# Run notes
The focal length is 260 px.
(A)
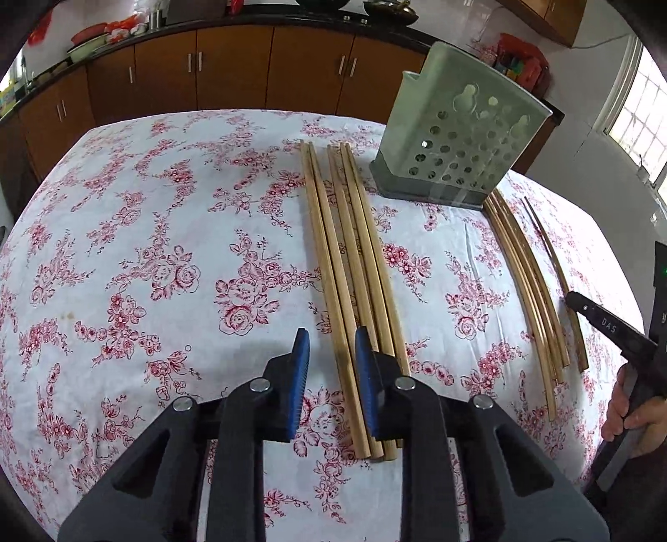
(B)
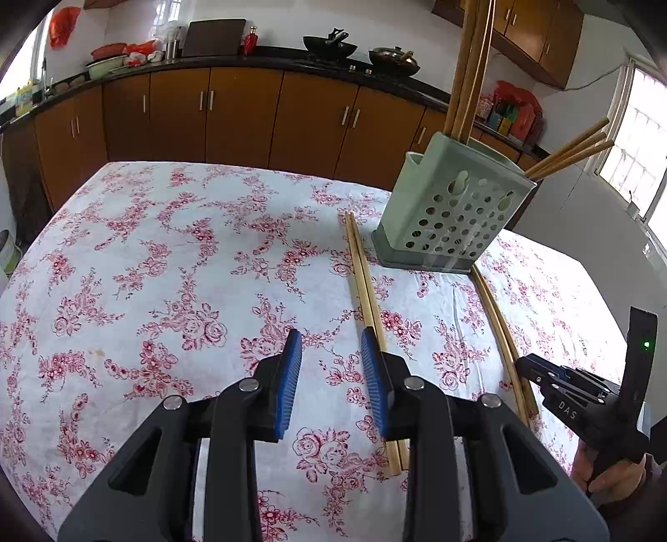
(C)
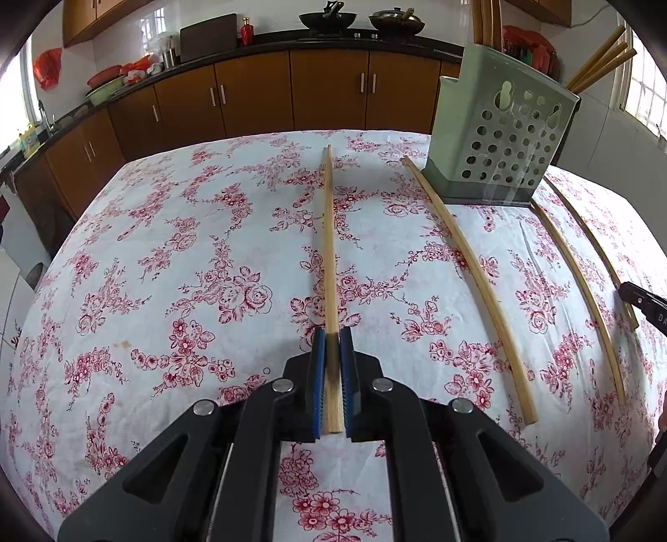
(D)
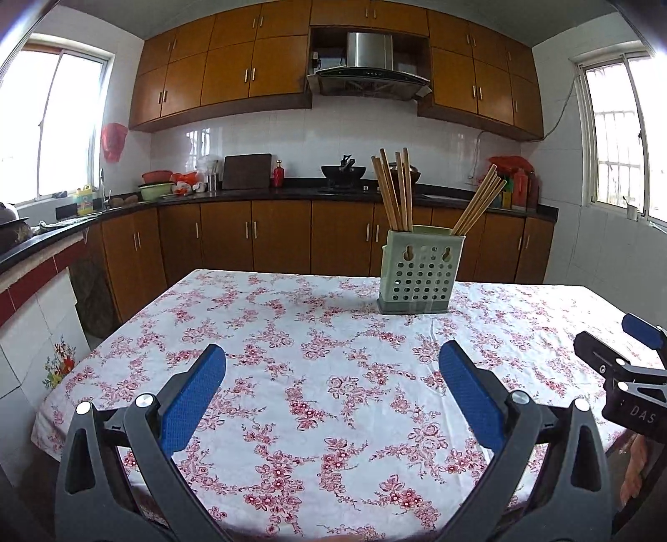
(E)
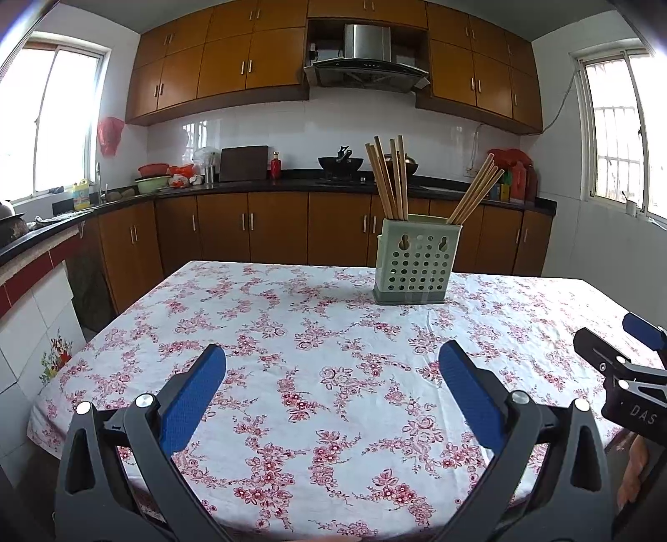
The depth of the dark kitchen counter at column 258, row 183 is 163 centimetres.
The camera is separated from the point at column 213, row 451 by 16 centimetres.
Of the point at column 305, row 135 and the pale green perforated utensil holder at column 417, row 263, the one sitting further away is the point at column 305, row 135.
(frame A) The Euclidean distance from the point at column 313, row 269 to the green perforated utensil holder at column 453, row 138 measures 15 centimetres.
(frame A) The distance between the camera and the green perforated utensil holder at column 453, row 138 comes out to 17 centimetres.
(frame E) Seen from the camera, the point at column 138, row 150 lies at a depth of 174 centimetres.
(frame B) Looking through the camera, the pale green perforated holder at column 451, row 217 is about 22 centimetres away.
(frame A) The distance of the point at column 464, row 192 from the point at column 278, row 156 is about 18 centimetres.
